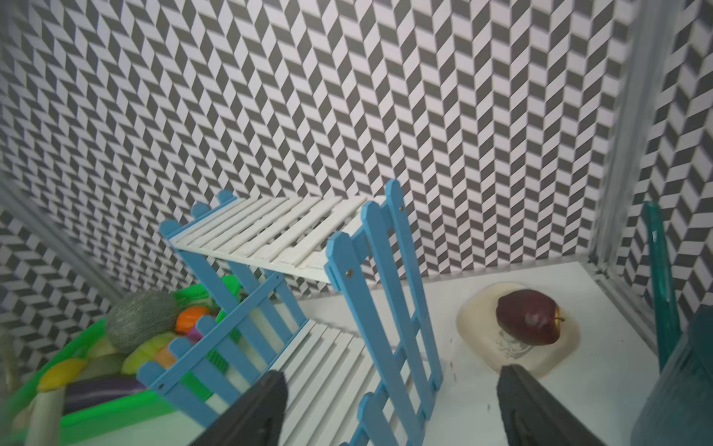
**What's nearer the camera in this picture, the surface at x=320, y=165 or the point @ x=527, y=317? Tell me briefly.**
Closer: the point @ x=527, y=317

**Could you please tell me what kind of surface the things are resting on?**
A plain white surface.

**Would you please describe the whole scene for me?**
A blue and white slatted rack stands in the middle of a white surface, with a green tray of colourful produce-like items to its left. To its right, a dark reddish item rests on a cream plate, and part of a dark teal object shows at the right edge. The walls behind have a repeating grey, white and dark geometric pattern, and two dark, blurry gripper fingers reach in from the bottom.

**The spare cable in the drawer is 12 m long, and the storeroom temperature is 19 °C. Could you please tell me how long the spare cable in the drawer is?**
The spare cable in the drawer is 12 m long.

